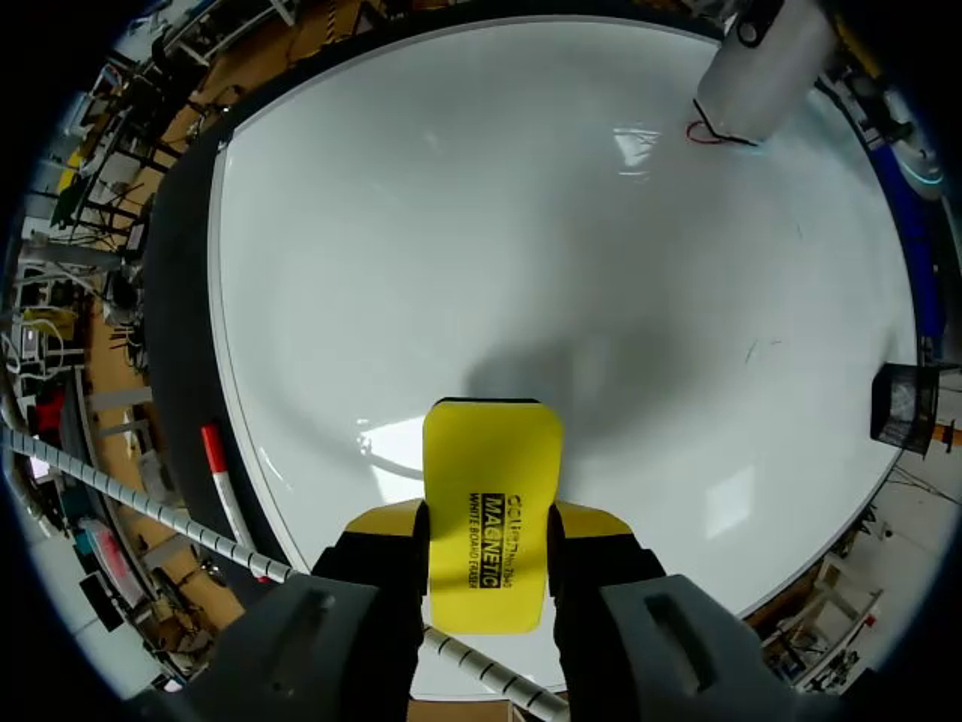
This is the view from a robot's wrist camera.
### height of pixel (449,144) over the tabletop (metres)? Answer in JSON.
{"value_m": 0.000}

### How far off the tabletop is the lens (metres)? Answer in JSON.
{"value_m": 0.157}

